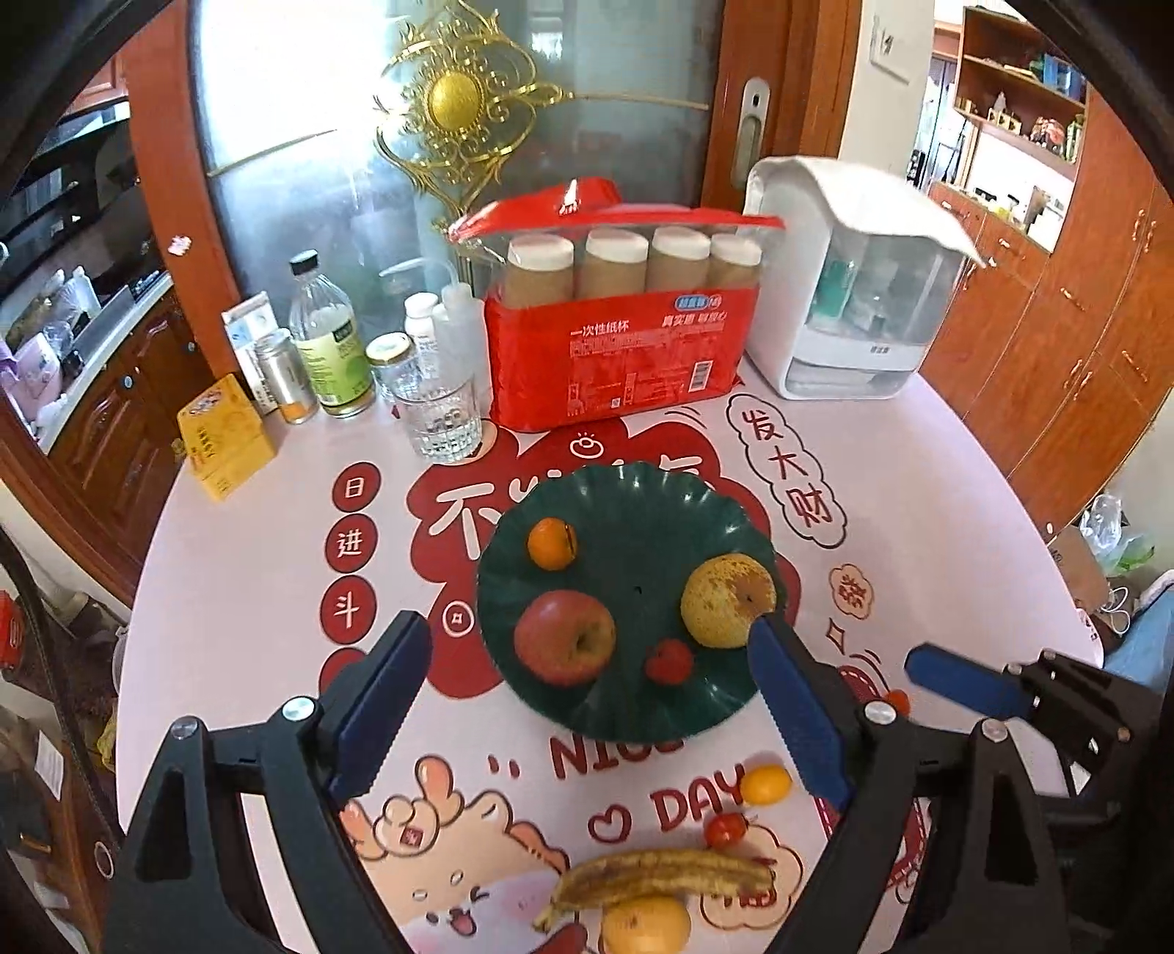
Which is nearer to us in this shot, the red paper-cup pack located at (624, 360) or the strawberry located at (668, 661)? The strawberry sits closer.
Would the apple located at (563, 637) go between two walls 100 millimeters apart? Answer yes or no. Yes.
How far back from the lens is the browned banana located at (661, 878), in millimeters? Close to 198 millimeters.
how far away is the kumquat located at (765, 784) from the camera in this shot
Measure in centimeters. Maybe 24.0 centimeters.
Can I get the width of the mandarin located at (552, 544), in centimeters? Best guess: 4.0 centimeters.
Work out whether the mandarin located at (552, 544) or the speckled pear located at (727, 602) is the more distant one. Probably the mandarin.
